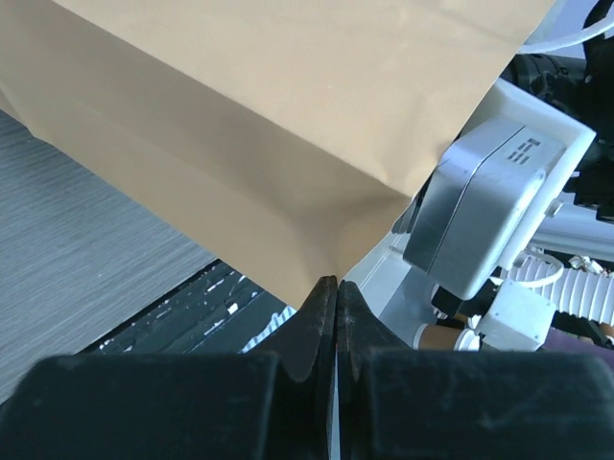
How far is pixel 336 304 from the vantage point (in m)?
0.115

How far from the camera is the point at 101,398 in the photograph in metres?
0.033

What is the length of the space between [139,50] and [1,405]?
0.981ft

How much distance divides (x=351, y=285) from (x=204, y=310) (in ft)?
1.032

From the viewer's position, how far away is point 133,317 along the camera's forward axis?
0.365 metres

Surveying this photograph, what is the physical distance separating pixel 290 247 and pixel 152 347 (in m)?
0.281

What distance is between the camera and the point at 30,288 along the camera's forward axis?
0.305m

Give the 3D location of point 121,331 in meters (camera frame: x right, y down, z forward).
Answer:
(-0.154, 0.085, 0.359)

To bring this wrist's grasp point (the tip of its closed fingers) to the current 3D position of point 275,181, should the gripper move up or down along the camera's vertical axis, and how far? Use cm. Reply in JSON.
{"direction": "up", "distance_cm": 3.4}

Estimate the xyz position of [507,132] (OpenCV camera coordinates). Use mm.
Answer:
(56, -27, 111)

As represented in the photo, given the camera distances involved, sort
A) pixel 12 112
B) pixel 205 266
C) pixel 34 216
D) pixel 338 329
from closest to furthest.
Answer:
pixel 338 329 → pixel 12 112 → pixel 34 216 → pixel 205 266

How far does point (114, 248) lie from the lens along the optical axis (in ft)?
1.124

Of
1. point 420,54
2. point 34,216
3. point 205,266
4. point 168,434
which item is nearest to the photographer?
point 168,434

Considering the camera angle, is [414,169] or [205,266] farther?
[205,266]

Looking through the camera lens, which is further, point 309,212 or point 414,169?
point 309,212

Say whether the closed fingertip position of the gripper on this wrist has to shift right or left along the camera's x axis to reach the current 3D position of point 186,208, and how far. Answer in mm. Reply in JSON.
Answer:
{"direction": "left", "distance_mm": 62}

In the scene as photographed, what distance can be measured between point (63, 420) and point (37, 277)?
0.323 meters

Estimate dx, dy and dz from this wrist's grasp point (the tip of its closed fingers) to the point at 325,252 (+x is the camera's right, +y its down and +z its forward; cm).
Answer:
(-0.4, -1.1, -0.8)

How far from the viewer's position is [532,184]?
3.77 inches

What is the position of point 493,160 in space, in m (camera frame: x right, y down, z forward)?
(0.048, -0.018, 0.101)

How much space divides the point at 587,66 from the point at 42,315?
366mm

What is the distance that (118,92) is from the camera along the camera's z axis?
151mm

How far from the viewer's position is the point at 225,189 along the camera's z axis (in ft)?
0.501

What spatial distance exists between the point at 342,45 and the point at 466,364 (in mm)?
109

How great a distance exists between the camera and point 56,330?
0.322 m

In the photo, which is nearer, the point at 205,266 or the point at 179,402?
the point at 179,402

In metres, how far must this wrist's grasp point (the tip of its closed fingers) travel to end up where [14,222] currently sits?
0.250
